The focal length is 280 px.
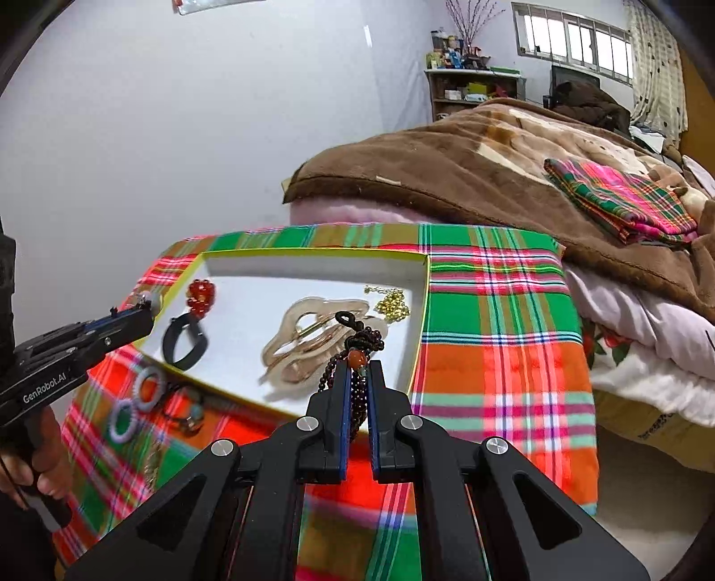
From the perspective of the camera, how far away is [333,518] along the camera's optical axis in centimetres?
12.7

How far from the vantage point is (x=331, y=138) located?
1.181 m

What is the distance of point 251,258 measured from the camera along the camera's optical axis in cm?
29.1

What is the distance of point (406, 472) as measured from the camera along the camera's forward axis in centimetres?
6.2

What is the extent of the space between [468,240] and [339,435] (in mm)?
257

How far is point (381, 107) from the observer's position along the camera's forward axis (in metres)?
1.341

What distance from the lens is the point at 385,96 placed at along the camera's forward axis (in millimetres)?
1324

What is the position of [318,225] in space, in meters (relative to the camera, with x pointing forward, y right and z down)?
(0.347, -0.047, -0.097)

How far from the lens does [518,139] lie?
52.4 centimetres

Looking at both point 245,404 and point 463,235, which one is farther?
point 463,235

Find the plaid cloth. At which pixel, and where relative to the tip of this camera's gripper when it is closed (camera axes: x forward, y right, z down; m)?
(492, 358), offset (0.051, 0.099, 0.006)

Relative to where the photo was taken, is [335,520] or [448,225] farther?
[448,225]

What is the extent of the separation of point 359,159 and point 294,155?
798 mm

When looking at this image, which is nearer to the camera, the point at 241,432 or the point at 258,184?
the point at 241,432

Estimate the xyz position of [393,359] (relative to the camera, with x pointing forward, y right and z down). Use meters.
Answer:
(0.198, 0.028, 0.043)

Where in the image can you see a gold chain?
[393,306]

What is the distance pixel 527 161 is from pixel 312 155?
95.2 centimetres

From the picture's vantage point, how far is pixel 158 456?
16.5 centimetres

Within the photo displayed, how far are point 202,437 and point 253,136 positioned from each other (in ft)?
3.470

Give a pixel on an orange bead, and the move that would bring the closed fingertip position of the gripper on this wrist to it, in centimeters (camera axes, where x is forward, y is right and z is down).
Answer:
(355, 358), offset (-1.3, -0.1, -1.2)

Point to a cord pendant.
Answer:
(192, 416)
